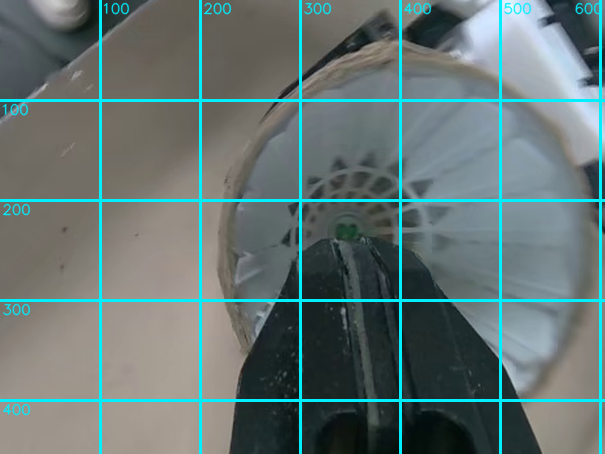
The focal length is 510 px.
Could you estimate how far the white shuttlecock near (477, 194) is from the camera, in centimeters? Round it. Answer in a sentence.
The depth is 12 centimeters.
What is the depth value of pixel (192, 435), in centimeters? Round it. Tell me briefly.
Roughly 19 centimeters.
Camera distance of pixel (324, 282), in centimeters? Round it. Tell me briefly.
Estimated at 8 centimeters.
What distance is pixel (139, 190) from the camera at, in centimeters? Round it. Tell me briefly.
21 centimeters or so.
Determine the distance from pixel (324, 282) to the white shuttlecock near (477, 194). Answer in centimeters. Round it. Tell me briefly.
Best guess: 6 centimeters.
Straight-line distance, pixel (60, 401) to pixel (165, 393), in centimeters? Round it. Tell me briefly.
4 centimeters or so.
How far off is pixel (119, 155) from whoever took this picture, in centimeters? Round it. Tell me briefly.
Somewhere near 21 centimeters.
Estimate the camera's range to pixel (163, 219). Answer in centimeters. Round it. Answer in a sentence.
Its depth is about 21 centimeters.
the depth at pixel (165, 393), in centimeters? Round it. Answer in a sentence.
That's 19 centimeters.
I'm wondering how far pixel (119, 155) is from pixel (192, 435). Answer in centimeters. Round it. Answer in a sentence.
They're about 11 centimeters apart.
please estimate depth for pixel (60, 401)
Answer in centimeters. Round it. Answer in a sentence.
The camera is 18 centimeters from pixel (60, 401).
